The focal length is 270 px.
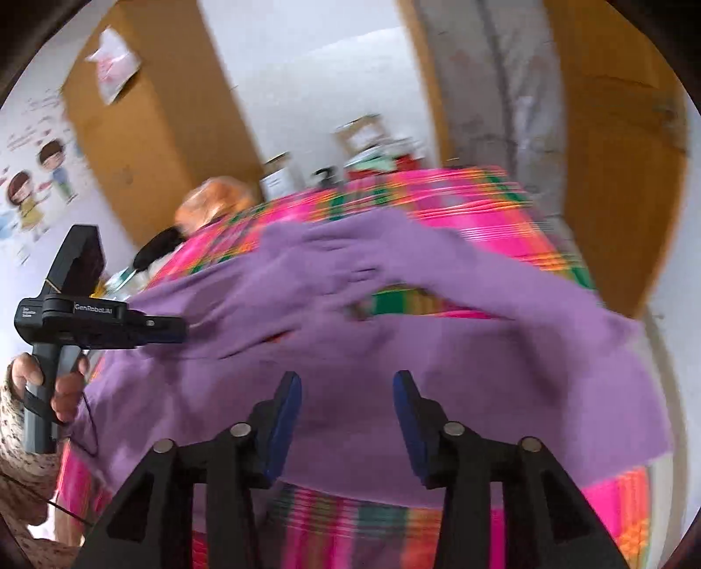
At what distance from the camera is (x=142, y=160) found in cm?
81.5

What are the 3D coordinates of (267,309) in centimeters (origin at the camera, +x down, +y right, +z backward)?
(0.2, -7.7, -24.9)

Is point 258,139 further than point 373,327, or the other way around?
point 258,139

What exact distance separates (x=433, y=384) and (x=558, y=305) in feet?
0.352

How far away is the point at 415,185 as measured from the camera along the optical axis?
40.9cm

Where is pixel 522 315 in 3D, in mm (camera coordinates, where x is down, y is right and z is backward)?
(5, 122, -161)

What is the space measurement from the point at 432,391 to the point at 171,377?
0.255 meters

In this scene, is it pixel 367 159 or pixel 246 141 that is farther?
pixel 246 141

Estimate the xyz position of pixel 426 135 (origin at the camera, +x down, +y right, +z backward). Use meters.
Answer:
(-0.822, 0.371, -1.049)

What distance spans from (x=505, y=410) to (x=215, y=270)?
1.304 feet

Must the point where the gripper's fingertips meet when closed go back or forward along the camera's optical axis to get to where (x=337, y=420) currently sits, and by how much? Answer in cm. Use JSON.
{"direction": "forward", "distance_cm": 3.7}

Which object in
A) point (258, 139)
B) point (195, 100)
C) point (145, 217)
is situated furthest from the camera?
point (258, 139)

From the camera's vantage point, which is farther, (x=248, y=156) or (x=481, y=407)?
(x=248, y=156)

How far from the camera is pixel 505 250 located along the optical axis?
0.789 feet

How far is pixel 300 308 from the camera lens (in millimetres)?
248

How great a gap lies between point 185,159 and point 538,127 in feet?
5.958

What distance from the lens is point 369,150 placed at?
101.9cm

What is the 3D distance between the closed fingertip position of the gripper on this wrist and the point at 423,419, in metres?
0.053

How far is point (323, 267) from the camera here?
0.264 metres

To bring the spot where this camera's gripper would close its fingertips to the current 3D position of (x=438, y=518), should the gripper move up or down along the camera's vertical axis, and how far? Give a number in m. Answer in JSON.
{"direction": "down", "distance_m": 0.078}

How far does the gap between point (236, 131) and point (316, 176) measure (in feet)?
1.713

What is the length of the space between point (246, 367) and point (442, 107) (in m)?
1.303

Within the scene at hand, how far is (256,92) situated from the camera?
3.362 ft

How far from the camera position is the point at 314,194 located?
1.674 feet

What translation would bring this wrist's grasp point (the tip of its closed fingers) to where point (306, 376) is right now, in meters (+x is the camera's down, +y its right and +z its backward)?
(0.015, -0.033, -0.069)

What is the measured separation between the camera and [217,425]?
7.30 inches

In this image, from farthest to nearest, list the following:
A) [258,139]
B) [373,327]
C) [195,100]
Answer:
[258,139], [195,100], [373,327]
